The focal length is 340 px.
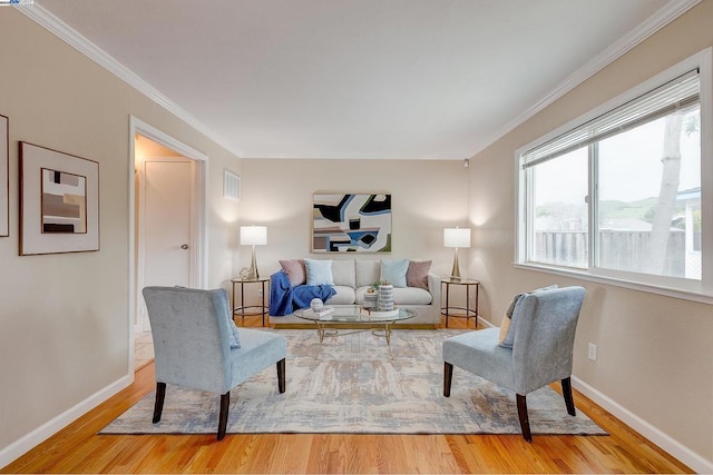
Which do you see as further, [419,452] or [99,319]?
[99,319]

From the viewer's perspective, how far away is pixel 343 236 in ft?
17.2

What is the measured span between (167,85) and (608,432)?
158 inches

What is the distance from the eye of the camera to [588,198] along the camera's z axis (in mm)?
2672

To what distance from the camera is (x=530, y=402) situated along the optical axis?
244cm

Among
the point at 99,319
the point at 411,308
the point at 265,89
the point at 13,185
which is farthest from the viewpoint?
the point at 411,308

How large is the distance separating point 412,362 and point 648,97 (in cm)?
260

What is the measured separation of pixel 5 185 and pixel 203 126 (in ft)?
7.84

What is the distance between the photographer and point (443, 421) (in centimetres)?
216

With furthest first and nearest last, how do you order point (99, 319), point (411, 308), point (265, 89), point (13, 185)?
1. point (411, 308)
2. point (265, 89)
3. point (99, 319)
4. point (13, 185)

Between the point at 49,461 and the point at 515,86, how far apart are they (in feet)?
12.9

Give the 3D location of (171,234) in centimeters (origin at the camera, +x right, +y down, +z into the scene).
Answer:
(-224, -4, 415)

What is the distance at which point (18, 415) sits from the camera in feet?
6.01

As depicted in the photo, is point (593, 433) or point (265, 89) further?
point (265, 89)

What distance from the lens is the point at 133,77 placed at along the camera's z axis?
106 inches

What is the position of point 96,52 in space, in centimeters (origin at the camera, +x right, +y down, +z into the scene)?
(-176, -125, 233)

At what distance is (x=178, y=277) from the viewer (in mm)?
4129

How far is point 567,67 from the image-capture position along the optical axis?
254 cm

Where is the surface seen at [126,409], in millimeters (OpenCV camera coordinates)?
(-1544, 1159, 2311)

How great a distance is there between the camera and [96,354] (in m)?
2.37

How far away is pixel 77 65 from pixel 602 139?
3.61m

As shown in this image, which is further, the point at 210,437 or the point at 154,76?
the point at 154,76

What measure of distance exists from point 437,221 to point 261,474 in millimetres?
4224
